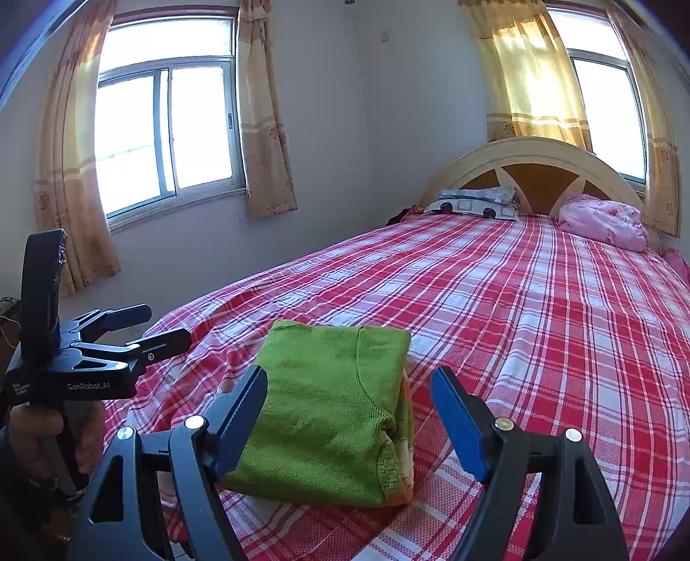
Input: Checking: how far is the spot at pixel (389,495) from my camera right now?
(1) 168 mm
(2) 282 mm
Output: (1)
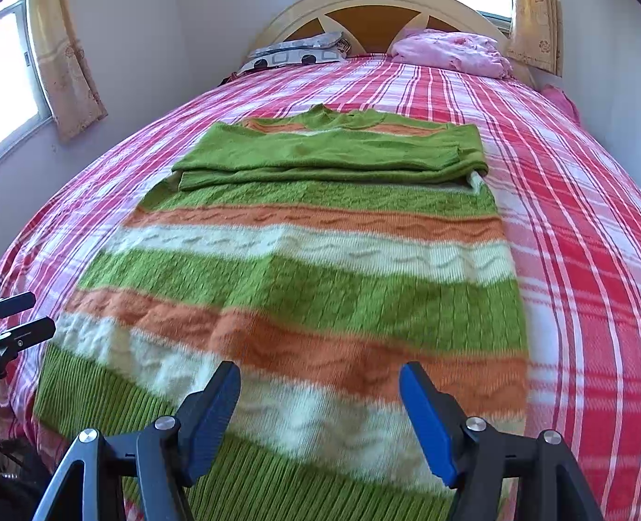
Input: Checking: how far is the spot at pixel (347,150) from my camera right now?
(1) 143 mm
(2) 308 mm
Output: (2)
